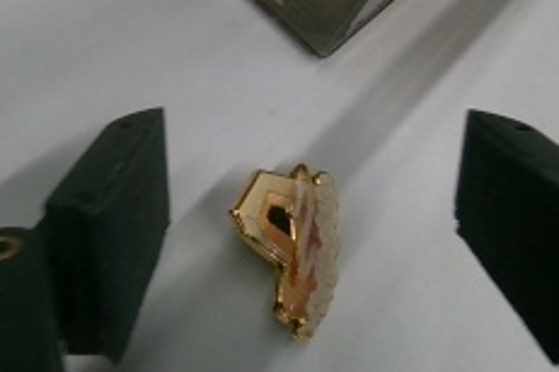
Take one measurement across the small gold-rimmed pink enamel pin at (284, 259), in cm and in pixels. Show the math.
Physical span ≈ 3.0 cm
Edges: (284, 177), (284, 322)
Span in pixels = 322 - 177 = 145 px
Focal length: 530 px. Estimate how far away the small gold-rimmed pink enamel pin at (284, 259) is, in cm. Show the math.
Depth = focal length · physical span / span in pixels = 530 · 3.0 / 145 = 11.0 cm
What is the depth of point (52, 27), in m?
0.128
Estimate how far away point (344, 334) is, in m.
0.117
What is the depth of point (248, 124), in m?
0.134
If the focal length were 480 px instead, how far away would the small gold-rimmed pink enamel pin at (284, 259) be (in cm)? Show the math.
Depth = focal length · physical span / span in pixels = 480 · 3.0 / 145 = 9.9 cm
